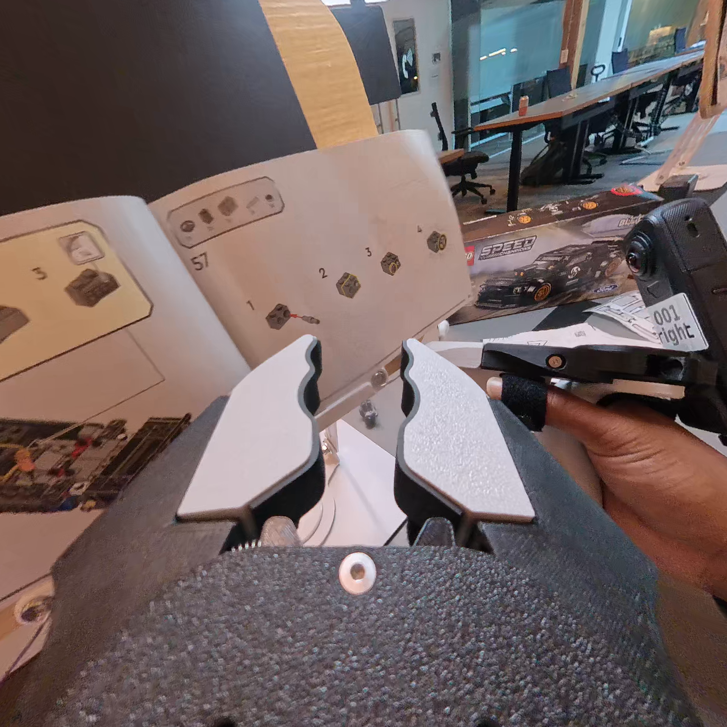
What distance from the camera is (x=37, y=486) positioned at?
11.5 centimetres

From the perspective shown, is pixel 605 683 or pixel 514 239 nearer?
pixel 605 683

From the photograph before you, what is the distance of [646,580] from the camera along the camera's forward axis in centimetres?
15.2

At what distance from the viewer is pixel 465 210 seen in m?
3.42

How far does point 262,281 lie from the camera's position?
0.538 ft

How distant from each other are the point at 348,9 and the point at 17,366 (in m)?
0.39

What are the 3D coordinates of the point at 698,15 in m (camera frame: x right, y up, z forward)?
(4.681, 4.867, 4.268)

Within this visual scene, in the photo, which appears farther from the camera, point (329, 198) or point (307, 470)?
point (329, 198)

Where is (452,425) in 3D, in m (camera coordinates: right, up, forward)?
(0.024, -0.017, 0.083)

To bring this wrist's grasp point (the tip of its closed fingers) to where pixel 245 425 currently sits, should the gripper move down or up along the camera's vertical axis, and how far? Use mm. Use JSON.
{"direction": "down", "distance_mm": 26}

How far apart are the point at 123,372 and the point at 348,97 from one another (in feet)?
0.64

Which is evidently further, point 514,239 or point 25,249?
point 514,239

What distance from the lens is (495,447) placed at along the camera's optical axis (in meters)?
0.08

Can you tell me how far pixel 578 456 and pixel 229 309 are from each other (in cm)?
20.2

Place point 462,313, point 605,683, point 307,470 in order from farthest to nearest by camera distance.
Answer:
1. point 462,313
2. point 307,470
3. point 605,683

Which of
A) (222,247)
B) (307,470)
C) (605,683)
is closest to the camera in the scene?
(605,683)

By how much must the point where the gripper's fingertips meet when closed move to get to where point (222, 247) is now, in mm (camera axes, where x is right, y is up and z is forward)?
(-70, 49, 9)

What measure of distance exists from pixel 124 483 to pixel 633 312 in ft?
1.87

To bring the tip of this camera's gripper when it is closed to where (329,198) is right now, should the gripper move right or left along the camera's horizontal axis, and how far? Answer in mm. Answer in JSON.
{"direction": "left", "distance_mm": 19}

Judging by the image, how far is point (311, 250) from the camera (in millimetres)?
175

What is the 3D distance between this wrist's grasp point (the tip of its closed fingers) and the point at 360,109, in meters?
0.15

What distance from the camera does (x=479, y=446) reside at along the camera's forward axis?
3.02 inches

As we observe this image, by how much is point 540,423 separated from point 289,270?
0.16 m

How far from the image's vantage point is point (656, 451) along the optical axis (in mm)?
141

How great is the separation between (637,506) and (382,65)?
0.42 metres

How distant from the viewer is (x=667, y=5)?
4254 millimetres

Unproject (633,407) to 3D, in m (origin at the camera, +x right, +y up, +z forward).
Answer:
(0.141, -0.023, 0.159)
